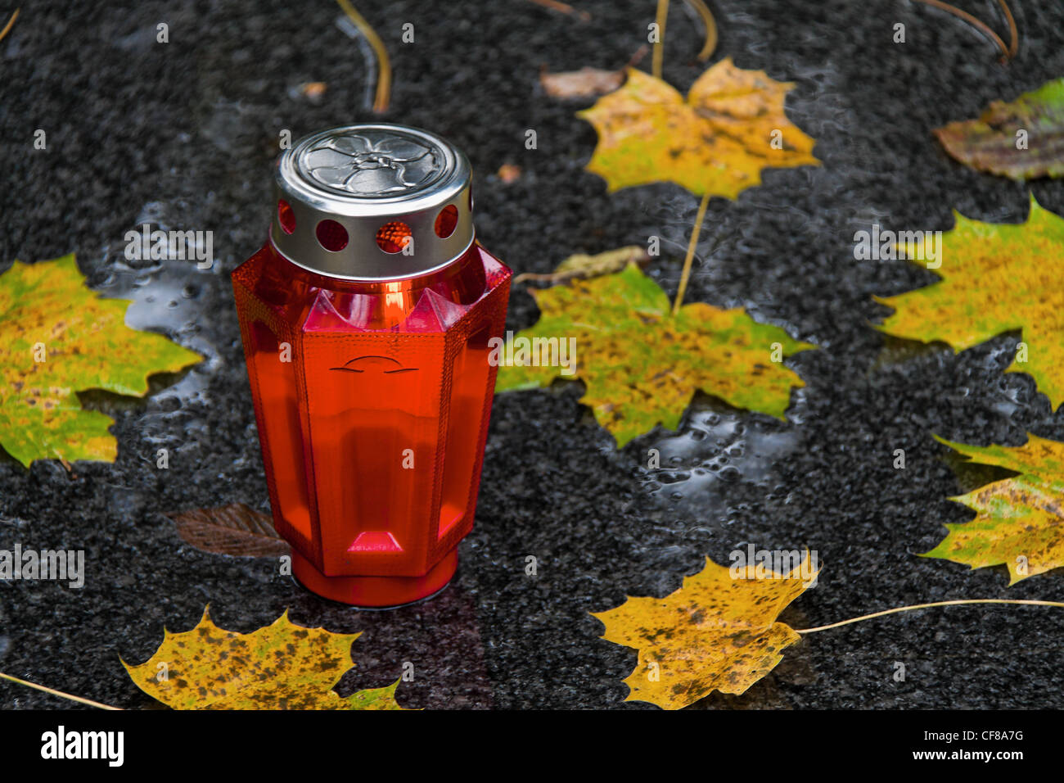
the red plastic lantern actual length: 0.160 m
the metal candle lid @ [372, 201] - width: 0.062 m
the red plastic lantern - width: 0.080 m
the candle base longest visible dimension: 0.055 m
